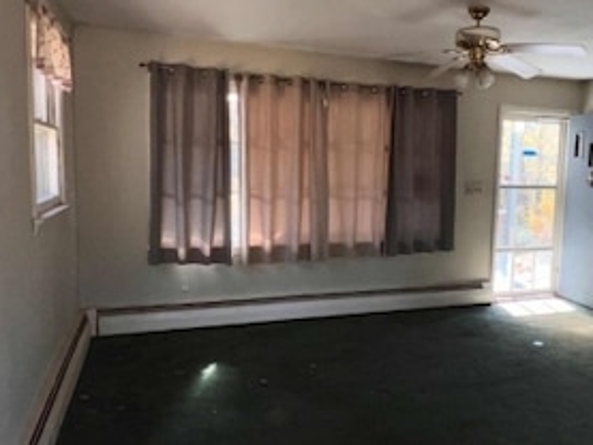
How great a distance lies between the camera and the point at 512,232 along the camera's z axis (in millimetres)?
5036

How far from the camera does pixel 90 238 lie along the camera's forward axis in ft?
13.7

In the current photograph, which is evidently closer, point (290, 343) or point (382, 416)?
point (382, 416)

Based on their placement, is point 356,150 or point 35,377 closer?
point 35,377

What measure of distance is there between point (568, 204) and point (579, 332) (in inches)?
55.9

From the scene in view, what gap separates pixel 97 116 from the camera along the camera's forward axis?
13.4ft

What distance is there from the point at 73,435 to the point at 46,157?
1.49 m

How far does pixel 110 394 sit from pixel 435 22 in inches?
116

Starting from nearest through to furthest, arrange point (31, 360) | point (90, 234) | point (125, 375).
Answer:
point (31, 360), point (125, 375), point (90, 234)

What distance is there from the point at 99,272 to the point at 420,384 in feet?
8.33

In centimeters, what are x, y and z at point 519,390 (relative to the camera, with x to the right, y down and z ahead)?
(138, 102, 292)

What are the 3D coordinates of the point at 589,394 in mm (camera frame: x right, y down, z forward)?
(1779, 1037, 2809)

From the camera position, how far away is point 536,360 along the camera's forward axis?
3370mm

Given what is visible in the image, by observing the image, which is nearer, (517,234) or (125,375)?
(125,375)

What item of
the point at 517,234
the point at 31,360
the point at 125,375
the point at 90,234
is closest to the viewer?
the point at 31,360

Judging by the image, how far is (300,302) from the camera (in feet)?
14.7

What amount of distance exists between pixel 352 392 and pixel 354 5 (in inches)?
89.4

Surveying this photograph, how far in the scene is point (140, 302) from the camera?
4.27 m

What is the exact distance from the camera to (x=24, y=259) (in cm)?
246

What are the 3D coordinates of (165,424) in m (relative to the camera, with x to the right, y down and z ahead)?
(-0.61, 1.02, 2.76)

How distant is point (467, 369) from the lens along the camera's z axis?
3.29 m

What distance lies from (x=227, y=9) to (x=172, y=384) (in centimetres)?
229

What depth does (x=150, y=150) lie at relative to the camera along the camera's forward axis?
13.5 ft
